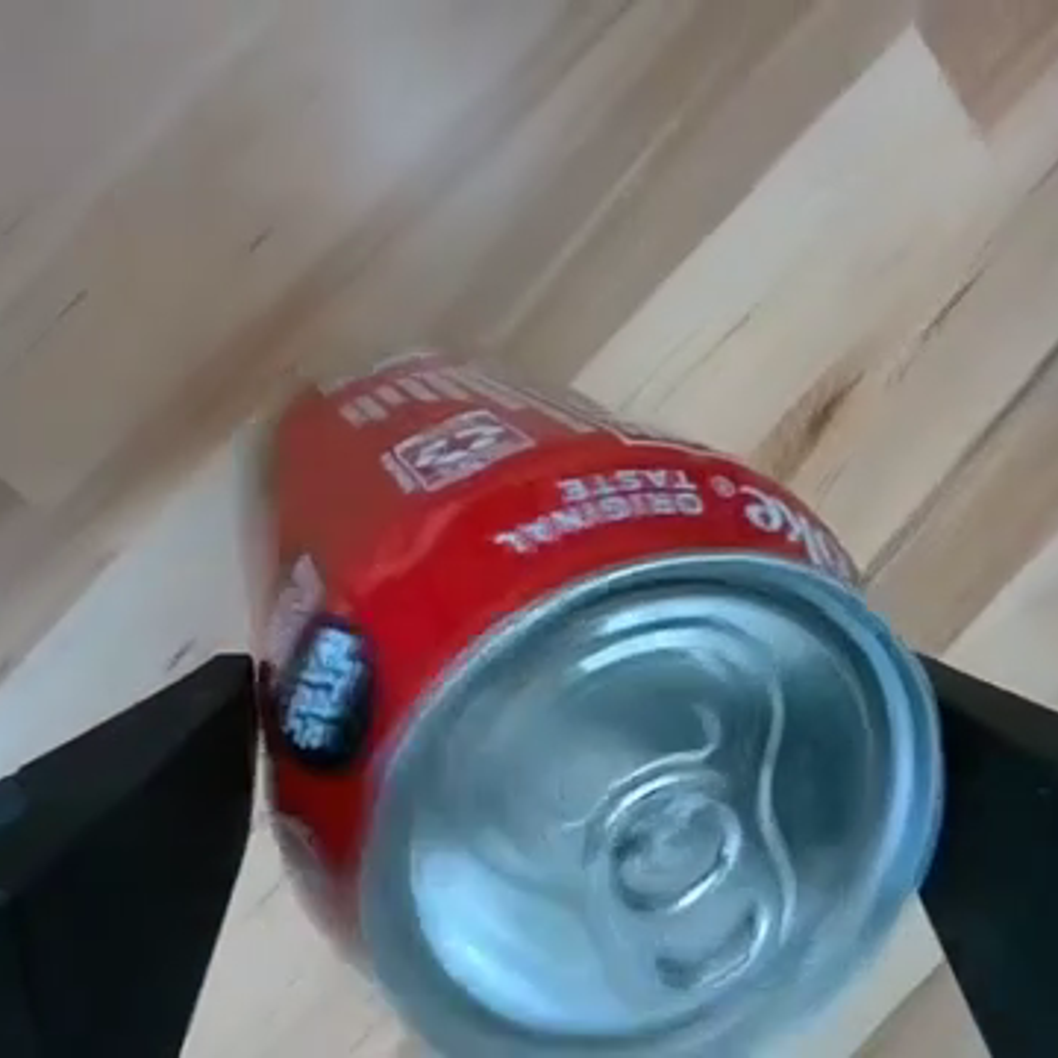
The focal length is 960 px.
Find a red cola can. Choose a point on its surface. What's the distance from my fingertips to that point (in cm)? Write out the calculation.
Where the fingertips would meet: at (563, 702), depth ~ 11.0 cm
Red cola can: at (601, 715), depth ~ 8.1 cm
Ahead = object depth - fingertip depth = 8.1 - 11.0 = -2.9 cm
Right of the fingertips ~ 0.1 cm
Down from the fingertips ~ -0.4 cm
Distance = sqrt(ahead**2 + right**2 + down**2) = sqrt((-2.9)**2 + 0.1**2 + (-0.4)**2) = 2.9 cm
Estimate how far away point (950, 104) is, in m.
0.209
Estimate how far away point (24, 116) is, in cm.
15.9
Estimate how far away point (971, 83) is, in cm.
20.9
